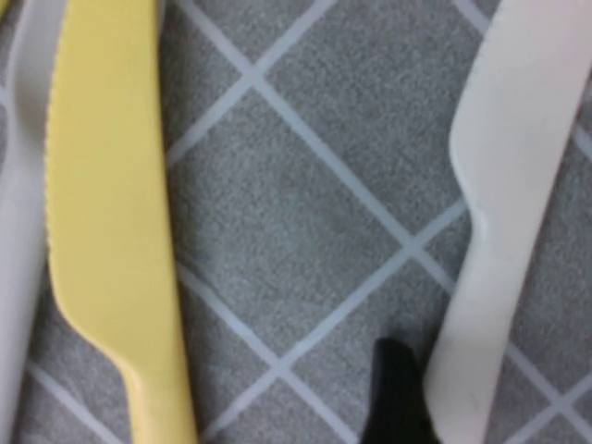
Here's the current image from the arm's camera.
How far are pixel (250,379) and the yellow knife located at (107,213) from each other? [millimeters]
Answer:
Approximately 47 millimeters.
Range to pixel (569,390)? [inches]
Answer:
Approximately 5.0 inches.
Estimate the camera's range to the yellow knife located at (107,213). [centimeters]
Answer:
Approximately 10.7 centimeters.
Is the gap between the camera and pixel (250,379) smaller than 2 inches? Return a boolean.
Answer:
False
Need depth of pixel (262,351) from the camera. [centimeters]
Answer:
Approximately 12.2 centimeters.
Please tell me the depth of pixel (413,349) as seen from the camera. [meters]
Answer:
Approximately 0.123 meters.
